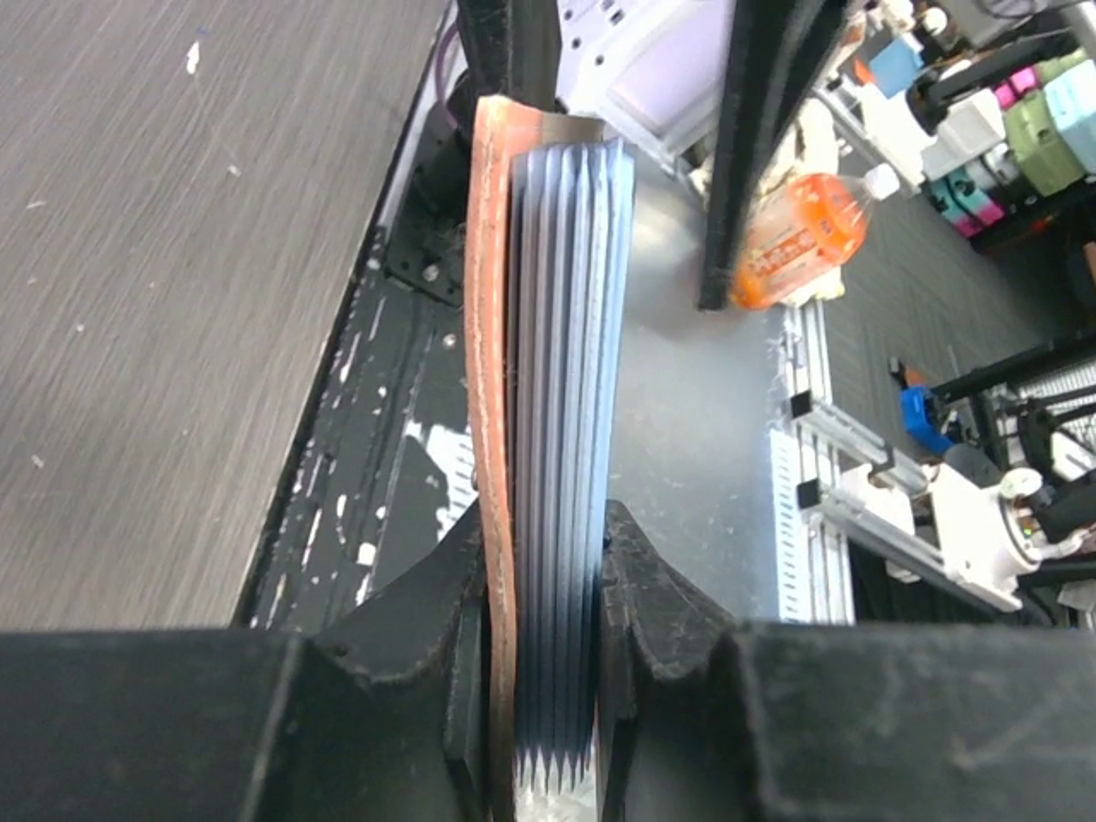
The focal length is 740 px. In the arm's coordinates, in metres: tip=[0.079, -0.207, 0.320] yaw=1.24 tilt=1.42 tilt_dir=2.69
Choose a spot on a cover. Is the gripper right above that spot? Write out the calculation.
Cover: pixel (488, 343)
Spot straight below the gripper: (166, 691)
Gap right in the picture: about -0.042 m, after correcting for the viewing angle (in raw pixels, the point is right of the landing spot)
Gap up in the picture: about -0.004 m
Picture right, in the arm's axes = (cos(yaw), sin(yaw)) = (cos(1.24), sin(1.24)) = (0.325, 0.946)
Picture up, in the arm's axes = (-sin(yaw), cos(yaw)) = (-0.946, 0.325)
Move = gap right * picture right + gap up * picture up = -0.042 * (0.325, 0.946) + (-0.004) * (-0.946, 0.325) = (-0.010, -0.041) m
Goal = tip + move = (0.079, -0.207) + (-0.010, -0.041) = (0.069, -0.248) m
Length of the move = sqrt((-0.010)^2 + (-0.041)^2) = 0.042 m
Lined up (within 0.02 m)? 0.042 >= 0.02, so no
